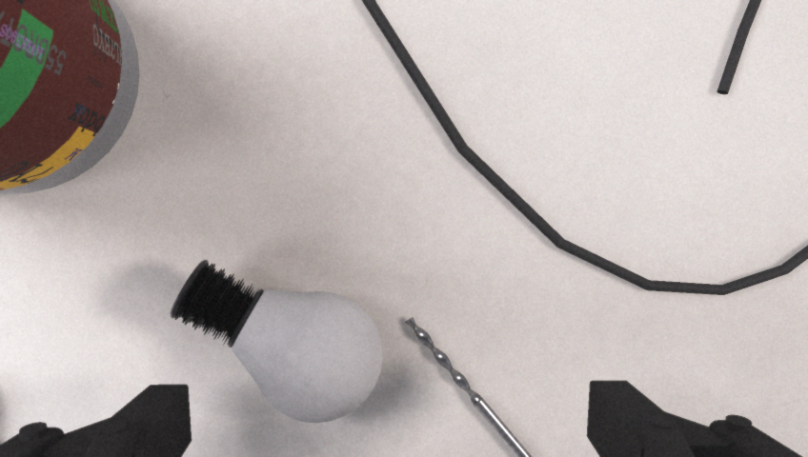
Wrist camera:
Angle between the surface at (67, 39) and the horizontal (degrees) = 90 deg
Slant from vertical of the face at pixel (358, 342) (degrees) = 47 deg
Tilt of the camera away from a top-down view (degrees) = 8 deg
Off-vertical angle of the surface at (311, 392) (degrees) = 71 deg
